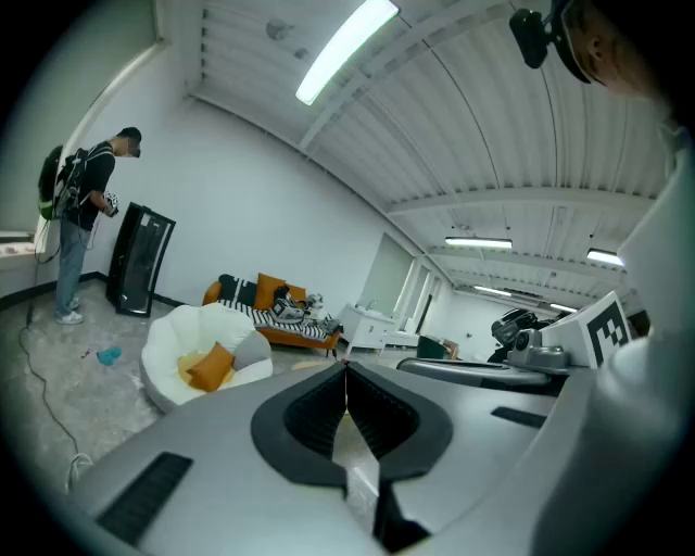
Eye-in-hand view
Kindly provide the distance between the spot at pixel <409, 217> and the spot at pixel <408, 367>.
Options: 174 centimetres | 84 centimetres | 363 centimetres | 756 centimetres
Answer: 363 centimetres
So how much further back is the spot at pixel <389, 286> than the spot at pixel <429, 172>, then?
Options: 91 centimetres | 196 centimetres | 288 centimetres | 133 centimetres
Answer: 196 centimetres
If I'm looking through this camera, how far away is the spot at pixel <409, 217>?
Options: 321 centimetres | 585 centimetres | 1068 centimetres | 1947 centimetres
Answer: 321 centimetres
